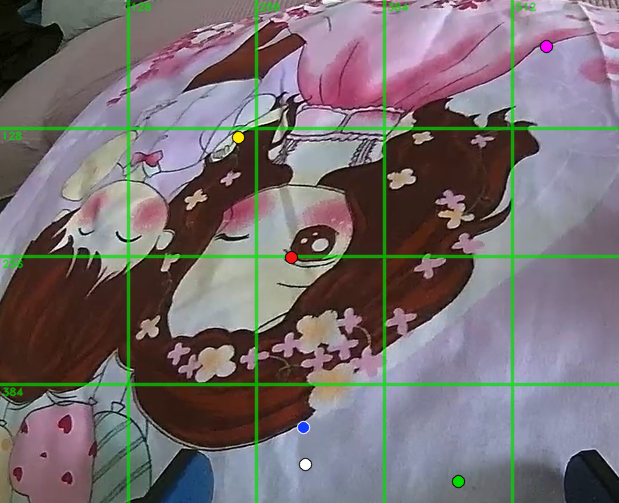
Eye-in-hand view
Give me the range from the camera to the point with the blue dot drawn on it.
12.7 centimeters.

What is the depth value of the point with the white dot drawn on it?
11.9 centimeters.

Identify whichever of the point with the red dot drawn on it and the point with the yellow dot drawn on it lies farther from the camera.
The point with the yellow dot drawn on it.

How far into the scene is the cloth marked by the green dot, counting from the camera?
10.1 centimeters.

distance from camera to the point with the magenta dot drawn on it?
22.0 centimeters.

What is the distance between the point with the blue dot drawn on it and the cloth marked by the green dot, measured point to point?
5.1 centimeters.

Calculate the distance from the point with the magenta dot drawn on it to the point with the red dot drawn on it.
20.8 centimeters.

